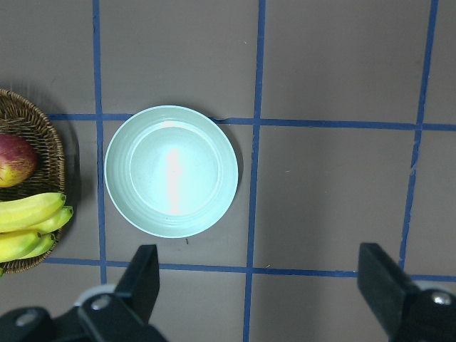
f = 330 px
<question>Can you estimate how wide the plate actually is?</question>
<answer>7.7 inches</answer>
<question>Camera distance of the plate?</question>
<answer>20.0 inches</answer>
